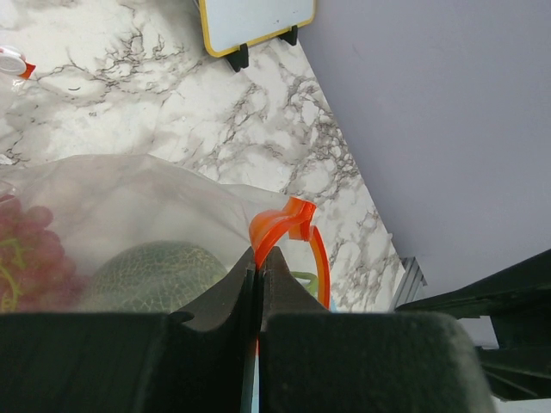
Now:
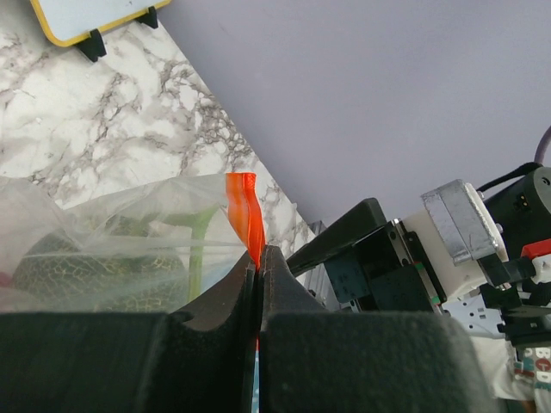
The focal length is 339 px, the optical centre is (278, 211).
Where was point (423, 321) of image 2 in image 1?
on the gripper
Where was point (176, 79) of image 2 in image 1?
[302, 94]
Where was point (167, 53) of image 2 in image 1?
[298, 69]
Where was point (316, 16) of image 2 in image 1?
[458, 47]
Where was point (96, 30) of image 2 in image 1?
[245, 44]
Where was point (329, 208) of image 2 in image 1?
[424, 246]
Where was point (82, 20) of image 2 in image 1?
[236, 34]
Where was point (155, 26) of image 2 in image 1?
[293, 43]
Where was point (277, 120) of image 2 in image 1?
[391, 146]
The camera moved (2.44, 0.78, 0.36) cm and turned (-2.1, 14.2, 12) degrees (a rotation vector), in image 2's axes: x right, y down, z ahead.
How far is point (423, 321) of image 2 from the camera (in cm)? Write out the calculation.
In image 1: it moves with the camera, so can't triangulate
Estimated depth ≈ 3.3 cm
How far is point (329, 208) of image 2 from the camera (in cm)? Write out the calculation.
In image 1: (424, 246)
Lens distortion: small
Without the rotation = (424, 246) rotated by (2.1, -14.2, -12) degrees = (335, 211)
Shift in x = 335 − 329 = 6 px, too small to triangulate
Estimated depth ≈ 84.2 cm
